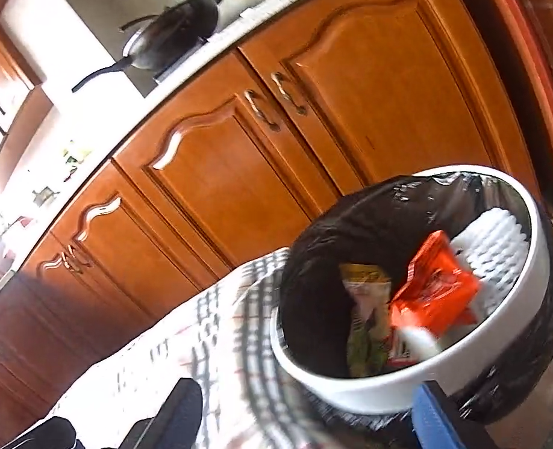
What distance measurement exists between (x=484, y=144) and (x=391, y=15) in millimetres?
340

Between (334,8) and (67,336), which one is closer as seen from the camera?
(334,8)

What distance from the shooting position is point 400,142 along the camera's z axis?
762mm

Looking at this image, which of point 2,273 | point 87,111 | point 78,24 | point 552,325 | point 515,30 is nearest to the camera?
point 552,325

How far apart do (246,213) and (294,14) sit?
19.56 inches

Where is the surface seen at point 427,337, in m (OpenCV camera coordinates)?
(0.087, 0.063, 0.193)

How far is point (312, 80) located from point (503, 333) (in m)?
0.686

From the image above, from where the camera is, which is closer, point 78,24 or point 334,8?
point 334,8

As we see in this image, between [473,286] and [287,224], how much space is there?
750 millimetres

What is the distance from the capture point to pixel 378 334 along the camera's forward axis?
0.891 ft

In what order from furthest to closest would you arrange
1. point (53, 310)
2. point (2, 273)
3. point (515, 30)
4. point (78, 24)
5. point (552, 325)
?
point (2, 273) > point (53, 310) > point (78, 24) > point (515, 30) > point (552, 325)

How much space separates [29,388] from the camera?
1.162m

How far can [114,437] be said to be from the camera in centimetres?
31.9

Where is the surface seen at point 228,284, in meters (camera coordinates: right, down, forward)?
(-0.055, 0.068, 0.418)

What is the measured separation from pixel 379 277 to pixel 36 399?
1.522m

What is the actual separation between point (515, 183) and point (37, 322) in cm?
168.2

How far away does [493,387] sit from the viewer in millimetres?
146

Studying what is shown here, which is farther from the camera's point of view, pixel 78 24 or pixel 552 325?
pixel 78 24

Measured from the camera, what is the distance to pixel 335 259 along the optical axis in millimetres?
310

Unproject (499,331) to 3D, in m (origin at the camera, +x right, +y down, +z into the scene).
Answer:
(0.102, 0.046, 0.142)

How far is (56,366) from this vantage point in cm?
129.9

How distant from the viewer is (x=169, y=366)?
13.63 inches

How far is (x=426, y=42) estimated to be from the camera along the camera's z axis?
635mm
